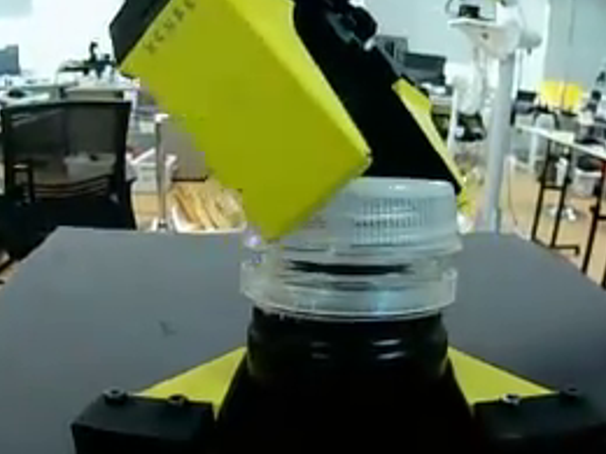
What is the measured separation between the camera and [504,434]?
7.4cm

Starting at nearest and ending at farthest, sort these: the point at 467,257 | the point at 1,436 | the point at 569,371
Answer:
the point at 1,436
the point at 569,371
the point at 467,257

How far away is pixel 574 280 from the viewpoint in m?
0.544

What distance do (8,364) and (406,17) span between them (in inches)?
171.26

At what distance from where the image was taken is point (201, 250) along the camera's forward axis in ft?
1.924

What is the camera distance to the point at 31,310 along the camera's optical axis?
41.6 cm

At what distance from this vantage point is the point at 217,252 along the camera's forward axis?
58.9 centimetres

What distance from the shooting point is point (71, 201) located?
5.005ft

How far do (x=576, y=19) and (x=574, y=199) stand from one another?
2061mm

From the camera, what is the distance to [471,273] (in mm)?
565

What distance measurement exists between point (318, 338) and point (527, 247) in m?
0.642

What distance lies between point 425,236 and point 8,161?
1622 millimetres

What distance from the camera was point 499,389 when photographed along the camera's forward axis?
3.64 inches

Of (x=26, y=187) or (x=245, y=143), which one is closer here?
(x=245, y=143)

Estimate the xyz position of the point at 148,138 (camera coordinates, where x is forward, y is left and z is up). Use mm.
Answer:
(2963, 978, 537)

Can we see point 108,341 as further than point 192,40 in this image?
Yes

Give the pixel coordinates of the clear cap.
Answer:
[353, 247]

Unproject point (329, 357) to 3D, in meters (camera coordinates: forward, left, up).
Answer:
(0.090, -0.005, -0.024)
